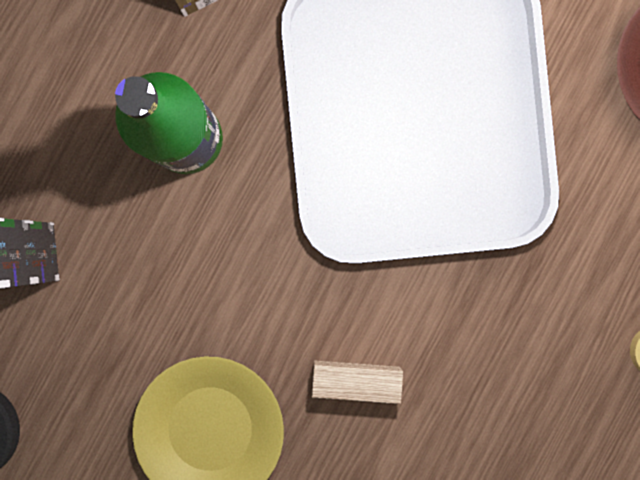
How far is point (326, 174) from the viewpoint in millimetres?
1068

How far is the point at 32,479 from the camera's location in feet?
3.508

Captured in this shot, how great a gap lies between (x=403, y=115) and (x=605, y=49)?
0.224 meters

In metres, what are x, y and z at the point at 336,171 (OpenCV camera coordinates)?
(0.017, -0.072, 1.068)

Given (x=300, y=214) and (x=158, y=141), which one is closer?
(x=158, y=141)

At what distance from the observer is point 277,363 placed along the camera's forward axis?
1070 millimetres

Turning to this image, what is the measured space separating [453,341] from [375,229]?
0.471 feet

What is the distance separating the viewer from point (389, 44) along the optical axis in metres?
1.069

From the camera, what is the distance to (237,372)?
1053mm

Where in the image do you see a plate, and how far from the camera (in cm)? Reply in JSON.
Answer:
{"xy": [208, 423], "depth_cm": 106.6}

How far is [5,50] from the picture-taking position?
107.2cm

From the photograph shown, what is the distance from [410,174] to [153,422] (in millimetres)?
373

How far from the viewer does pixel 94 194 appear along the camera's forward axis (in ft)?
3.514

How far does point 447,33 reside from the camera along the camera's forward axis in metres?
1.069

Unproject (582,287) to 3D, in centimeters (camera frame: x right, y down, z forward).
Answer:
(27.6, 5.0, 107.1)

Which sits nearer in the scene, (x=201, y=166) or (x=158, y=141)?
(x=158, y=141)

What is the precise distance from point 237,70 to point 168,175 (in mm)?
132
